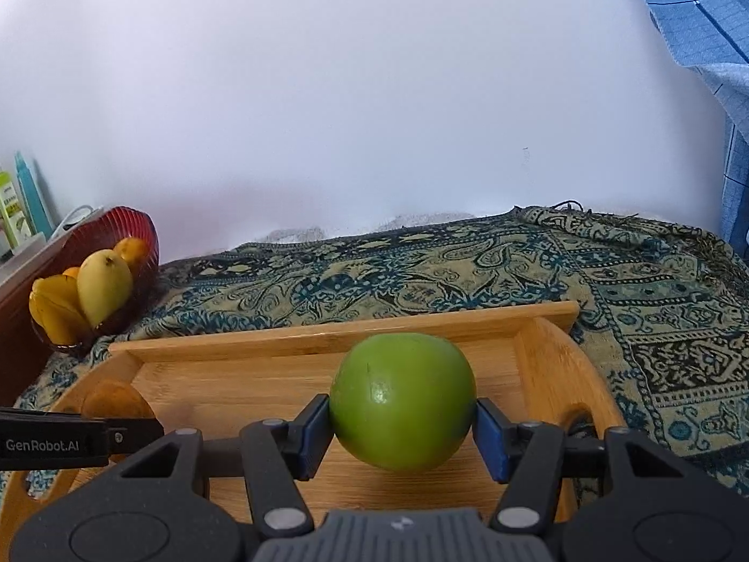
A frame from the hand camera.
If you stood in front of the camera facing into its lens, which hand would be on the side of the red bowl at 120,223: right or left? right
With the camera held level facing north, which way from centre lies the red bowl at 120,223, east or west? west
